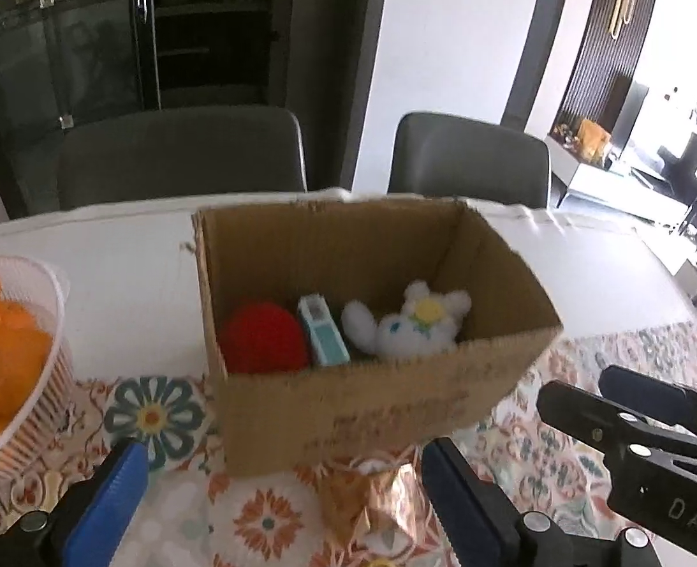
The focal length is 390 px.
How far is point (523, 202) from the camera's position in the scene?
74.0 centimetres

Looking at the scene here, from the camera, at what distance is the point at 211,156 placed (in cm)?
52.1

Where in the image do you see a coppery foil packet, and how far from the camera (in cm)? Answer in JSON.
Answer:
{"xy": [372, 497], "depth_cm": 25.6}

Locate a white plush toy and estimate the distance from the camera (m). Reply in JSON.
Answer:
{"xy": [410, 325], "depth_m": 0.340}

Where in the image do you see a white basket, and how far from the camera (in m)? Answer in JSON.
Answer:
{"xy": [47, 414], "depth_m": 0.236}

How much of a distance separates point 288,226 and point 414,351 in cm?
14.5

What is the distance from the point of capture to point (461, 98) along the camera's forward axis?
1389 millimetres

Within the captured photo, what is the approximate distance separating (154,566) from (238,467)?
4.27 inches

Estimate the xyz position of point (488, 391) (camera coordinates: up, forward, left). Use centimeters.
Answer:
(-7.9, 28.0, -11.0)

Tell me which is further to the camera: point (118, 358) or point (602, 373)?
point (118, 358)

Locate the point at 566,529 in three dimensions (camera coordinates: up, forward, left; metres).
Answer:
(-0.227, 0.289, -0.230)

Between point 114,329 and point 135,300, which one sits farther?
point 135,300

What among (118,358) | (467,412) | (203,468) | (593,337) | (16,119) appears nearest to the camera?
(203,468)

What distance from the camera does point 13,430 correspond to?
18.7cm

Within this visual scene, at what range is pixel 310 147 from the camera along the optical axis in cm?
166.1

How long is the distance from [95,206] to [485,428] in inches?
23.18

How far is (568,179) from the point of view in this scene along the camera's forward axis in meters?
2.334

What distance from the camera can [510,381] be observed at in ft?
0.913

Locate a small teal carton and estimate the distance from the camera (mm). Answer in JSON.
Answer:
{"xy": [321, 331], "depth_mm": 325}

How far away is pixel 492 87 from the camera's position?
1371 millimetres

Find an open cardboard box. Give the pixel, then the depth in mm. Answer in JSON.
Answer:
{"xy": [353, 414], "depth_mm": 232}

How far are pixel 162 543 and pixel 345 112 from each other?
1.455 m
